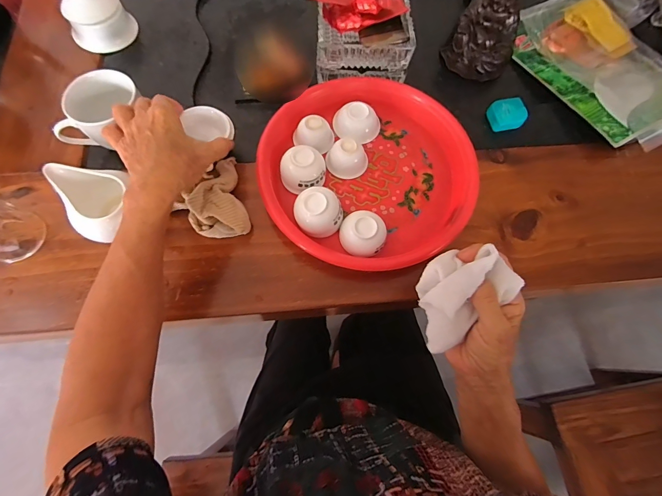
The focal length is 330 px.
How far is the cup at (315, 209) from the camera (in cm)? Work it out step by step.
Opposite edges: (318, 186), (318, 238)
Real size: about 5.8 cm
Size in the image = 238 - 186 = 52 px
Depth = focal length * real size / size in the image = 330 * 5.8 / 52 = 36.8 cm
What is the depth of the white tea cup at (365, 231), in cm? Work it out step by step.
Opposite edges: (338, 233), (386, 233)
Real size: about 5.4 cm
Size in the image = 386 - 338 = 48 px
Depth = focal length * real size / size in the image = 330 * 5.4 / 48 = 37.1 cm
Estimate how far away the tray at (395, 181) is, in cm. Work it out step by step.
Opposite edges: (257, 173), (479, 173)
Real size: about 26.7 cm
Size in the image = 479 - 257 = 222 px
Depth = focal length * real size / size in the image = 330 * 26.7 / 222 = 39.7 cm
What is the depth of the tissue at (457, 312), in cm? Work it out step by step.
Opposite edges: (427, 348), (518, 275)
Real size: about 10.1 cm
Size in the image = sqrt((518 - 427)^2 + (348 - 275)^2) = 117 px
Depth = focal length * real size / size in the image = 330 * 10.1 / 117 = 28.5 cm
